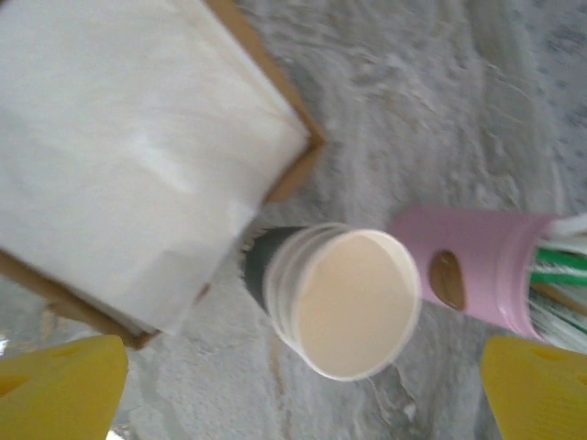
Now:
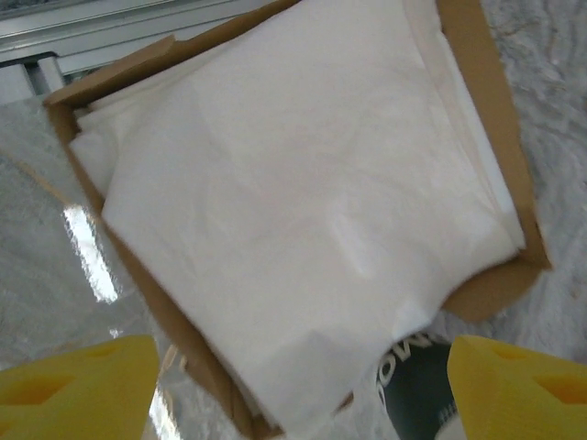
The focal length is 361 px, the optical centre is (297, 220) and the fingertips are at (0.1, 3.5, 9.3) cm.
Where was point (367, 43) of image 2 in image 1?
out of view
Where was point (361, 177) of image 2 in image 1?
[156, 113]
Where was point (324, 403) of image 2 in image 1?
[185, 298]
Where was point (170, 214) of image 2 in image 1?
out of view
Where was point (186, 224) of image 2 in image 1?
[3, 190]
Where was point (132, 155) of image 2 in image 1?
out of view
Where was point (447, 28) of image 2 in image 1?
out of view
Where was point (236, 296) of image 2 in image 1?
[78, 240]
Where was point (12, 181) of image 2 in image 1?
out of view
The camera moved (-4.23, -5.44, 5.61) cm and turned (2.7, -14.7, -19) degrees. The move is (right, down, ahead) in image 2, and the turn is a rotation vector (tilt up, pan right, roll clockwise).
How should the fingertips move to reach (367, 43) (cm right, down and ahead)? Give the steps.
Match in image 1: out of view, so can't triangulate
Depth by eye ≈ 19.6 cm
Right of the camera = (x − centre x) × depth / focal length = (367 − 297) × 19.6 / 361 = 3.8 cm
Down from the camera = (y − centre y) × depth / focal length = (43 − 220) × 19.6 / 361 = -9.6 cm
Offset = (right, down, depth) − fingertips = (3.8, -9.6, 19.6) − (0.1, 3.5, 9.3) = (3.7, -13.1, 10.3) cm
If I closed now, would that point be between the fingertips? no
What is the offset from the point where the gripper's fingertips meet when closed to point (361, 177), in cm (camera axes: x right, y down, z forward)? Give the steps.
Match in image 1: (156, 113)
Lens distortion: small
Without the rotation = (156, 113) rotated by (-2.7, 14.7, 19) degrees = (291, 113)
Disparity in x = 291 − 361 = -70 px
Pixels from centre = 291 − 297 = -6 px
Depth = (focal length × move right − pixels from centre × move ahead) / disparity = (361 × (-4.23) − (-6) × 5.61) / (-70) = (-1527.03 − (-33.66)) / (-70) = -1493.37 / (-70) = 21.3 cm
Right of the camera = (x − centre x) × depth / focal length = (361 − 297) × 21.3 / 361 = 3.8 cm
Down from the camera = (y − centre y) × depth / focal length = (177 − 220) × 21.3 / 361 = -2.5 cm
Offset = (right, down, depth) − fingertips = (3.8, -2.5, 21.3) − (0.1, 3.5, 9.3) = (3.7, -6.0, 12.0) cm
If I closed now, would that point be between the fingertips? no
